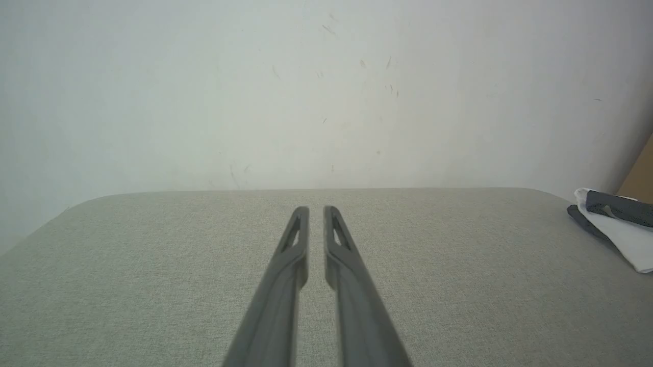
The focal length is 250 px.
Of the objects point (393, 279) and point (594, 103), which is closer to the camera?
point (393, 279)

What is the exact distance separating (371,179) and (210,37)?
0.515m

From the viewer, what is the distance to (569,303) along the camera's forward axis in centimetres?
26.8

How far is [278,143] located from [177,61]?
0.280 m

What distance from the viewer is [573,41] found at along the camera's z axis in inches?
24.34

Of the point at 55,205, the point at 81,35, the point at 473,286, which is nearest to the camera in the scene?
the point at 473,286

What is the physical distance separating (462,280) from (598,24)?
830 mm

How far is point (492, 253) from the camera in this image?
1.097 ft

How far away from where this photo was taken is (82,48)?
0.498 meters

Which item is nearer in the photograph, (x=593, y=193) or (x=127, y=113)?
(x=593, y=193)

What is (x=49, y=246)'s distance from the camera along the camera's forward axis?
330 mm

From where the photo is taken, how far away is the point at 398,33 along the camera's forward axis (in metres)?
0.566

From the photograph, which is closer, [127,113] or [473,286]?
[473,286]

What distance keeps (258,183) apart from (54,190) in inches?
20.40

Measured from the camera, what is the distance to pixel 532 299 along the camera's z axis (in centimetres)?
27.0

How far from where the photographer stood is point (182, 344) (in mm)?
213

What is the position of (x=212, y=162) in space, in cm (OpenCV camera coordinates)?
(-28.3, -3.9, 63.5)

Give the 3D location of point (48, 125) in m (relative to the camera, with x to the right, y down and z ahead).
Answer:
(-0.641, -0.124, 0.549)

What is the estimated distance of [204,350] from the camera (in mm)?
210

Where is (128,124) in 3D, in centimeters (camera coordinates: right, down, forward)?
(-45.6, -12.6, 57.2)

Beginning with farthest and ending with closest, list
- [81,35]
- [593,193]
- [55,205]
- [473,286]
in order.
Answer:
[55,205] → [81,35] → [593,193] → [473,286]

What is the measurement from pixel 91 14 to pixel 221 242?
0.555 m

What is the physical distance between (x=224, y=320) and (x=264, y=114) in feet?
1.543
